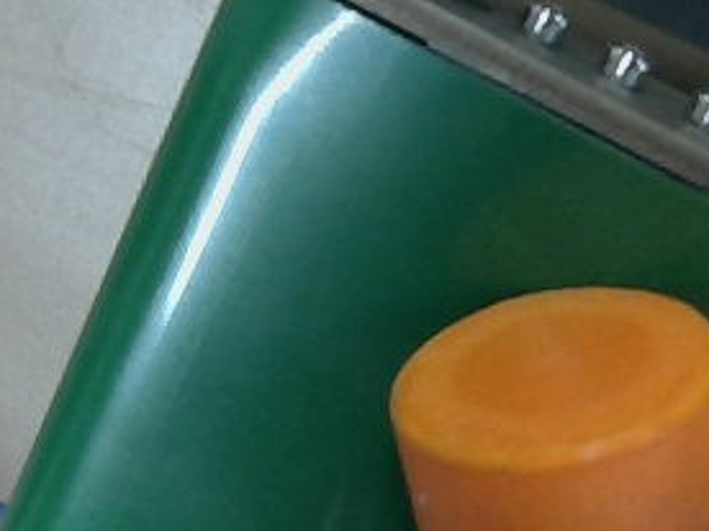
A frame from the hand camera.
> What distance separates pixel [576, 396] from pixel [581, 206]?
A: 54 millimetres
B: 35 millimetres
B
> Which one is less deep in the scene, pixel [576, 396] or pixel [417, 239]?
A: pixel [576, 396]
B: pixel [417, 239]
A
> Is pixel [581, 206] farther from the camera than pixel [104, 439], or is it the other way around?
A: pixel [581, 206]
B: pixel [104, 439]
B
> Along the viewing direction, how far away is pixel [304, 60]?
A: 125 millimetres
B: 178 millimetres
B
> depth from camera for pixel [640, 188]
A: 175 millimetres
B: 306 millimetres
A
